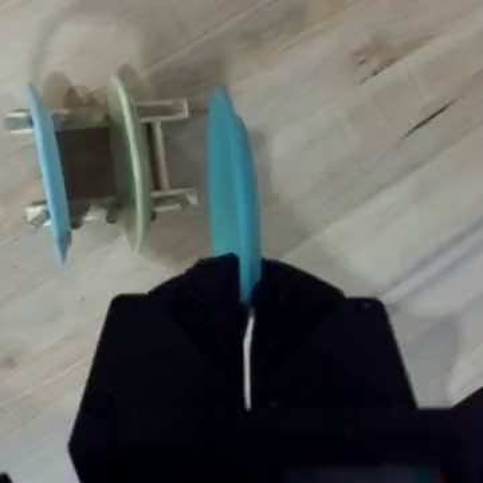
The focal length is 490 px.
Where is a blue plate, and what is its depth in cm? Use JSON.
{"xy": [48, 169], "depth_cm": 26.2}
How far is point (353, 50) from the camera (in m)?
0.403
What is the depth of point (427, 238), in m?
0.456
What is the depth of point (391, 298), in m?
0.461
